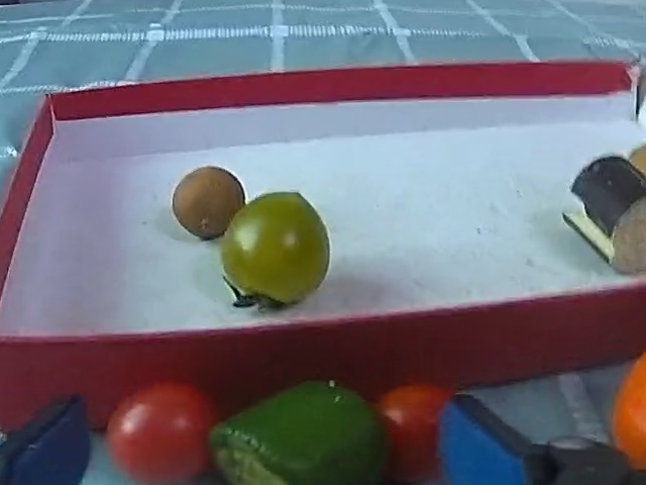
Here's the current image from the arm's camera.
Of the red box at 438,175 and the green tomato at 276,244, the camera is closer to the green tomato.
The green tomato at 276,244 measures 1.3 in across.
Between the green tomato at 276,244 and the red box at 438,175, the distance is 4.8 in.
